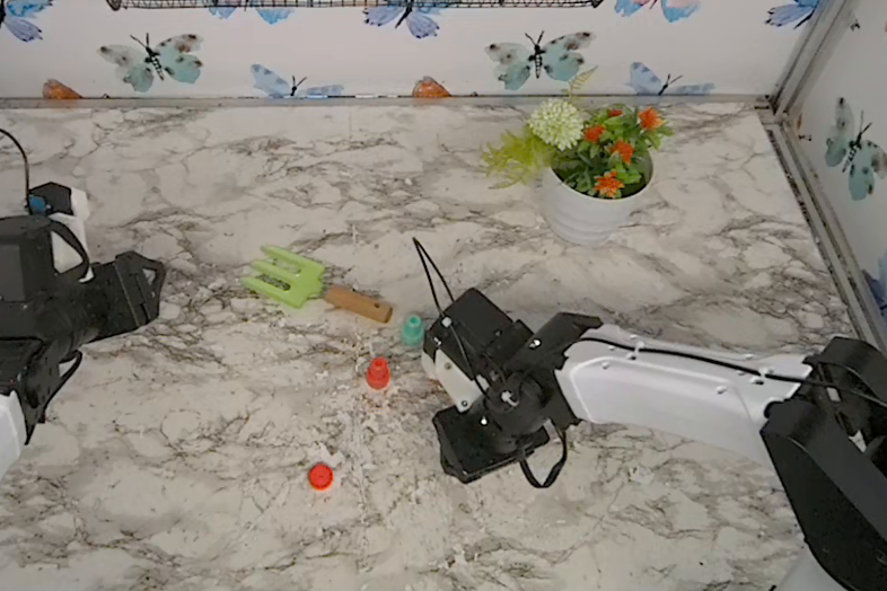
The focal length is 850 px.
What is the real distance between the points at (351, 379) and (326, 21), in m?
0.500
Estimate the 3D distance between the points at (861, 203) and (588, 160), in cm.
41.1
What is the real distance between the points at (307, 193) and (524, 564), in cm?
51.9
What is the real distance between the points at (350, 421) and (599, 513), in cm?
27.2
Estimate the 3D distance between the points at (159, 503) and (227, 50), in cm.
61.7
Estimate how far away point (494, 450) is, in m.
0.792
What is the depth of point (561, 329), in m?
0.681
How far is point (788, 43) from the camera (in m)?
1.192
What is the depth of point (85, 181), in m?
1.150
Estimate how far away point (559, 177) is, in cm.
100.0
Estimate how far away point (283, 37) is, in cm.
119.3
